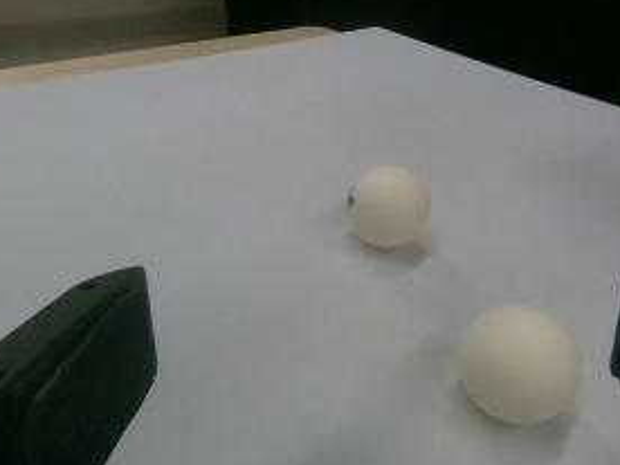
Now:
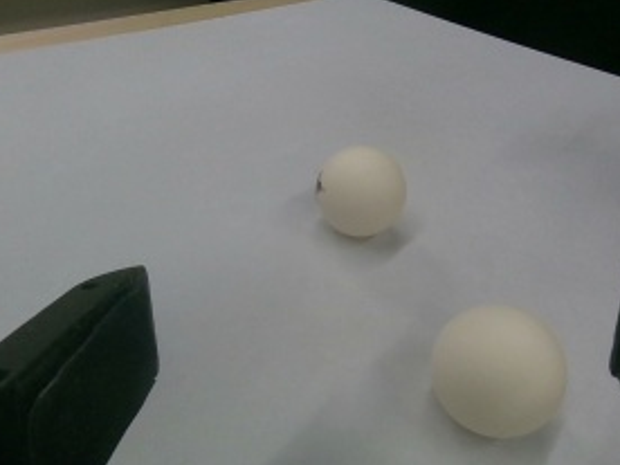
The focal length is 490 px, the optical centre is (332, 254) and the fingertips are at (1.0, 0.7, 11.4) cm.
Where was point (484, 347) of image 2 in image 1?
[508, 340]
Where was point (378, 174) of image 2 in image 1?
[406, 191]
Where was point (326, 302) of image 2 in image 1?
[356, 305]
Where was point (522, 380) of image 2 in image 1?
[541, 371]
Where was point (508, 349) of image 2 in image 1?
[529, 341]
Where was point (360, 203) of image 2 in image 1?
[389, 216]
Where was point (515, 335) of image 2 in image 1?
[535, 331]
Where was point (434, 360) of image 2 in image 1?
[460, 355]
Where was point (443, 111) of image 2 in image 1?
[460, 137]
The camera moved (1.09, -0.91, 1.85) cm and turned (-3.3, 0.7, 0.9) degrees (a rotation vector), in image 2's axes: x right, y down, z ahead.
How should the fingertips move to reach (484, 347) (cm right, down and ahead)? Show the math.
Same point in image 1: (508, 340)
Lens distortion: small
Without the rotation = (508, 340) rotated by (3.3, -0.7, -0.9) degrees = (501, 308)
Parallax in y = 308 - 347 = -39 px
Pixels from centre = 308 - 254 = 54 px
Depth = (focal length * move down - pixels from centre * move ahead) / parallax = (490 * (-0.91) - 54 * 1.85) / (-39) = (-445.9 - 99.9) / (-39) = -545.8 / (-39) = 14.0 cm
Right of the camera = (x - centre x) * depth / focal length = (484 - 332) * 14.0 / 490 = 4.3 cm
Down from the camera = (y - centre y) * depth / focal length = (347 - 254) * 14.0 / 490 = 2.7 cm
From the fingertips = (right, down, depth) - fingertips = (4.3, 2.7, 14.0) - (1.0, 0.7, 11.4) = (3.3, 2.0, 2.6) cm
Between the fingers? no
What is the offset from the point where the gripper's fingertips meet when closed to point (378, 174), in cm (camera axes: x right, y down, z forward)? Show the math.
Same point in image 1: (406, 191)
Lens distortion: small
Without the rotation = (406, 191) rotated by (3.3, -0.7, -0.9) degrees = (399, 161)
Parallax in x = 399 - 378 = 21 px
Pixels from centre = 399 - 332 = 67 px
Depth = (focal length * move right - pixels from centre * move ahead) / parallax = (490 * 1.09 - 67 * 1.85) / 21 = (534.1 - 123.95) / 21 = 410.15 / 21 = 19.5 cm
Right of the camera = (x - centre x) * depth / focal length = (378 - 332) * 19.5 / 490 = 1.8 cm
Down from the camera = (y - centre y) * depth / focal length = (174 - 254) * 19.5 / 490 = -3.2 cm
From the fingertips = (right, down, depth) - fingertips = (1.8, -3.2, 19.5) - (1.0, 0.7, 11.4) = (0.8, -3.9, 8.1) cm
Between the fingers? no
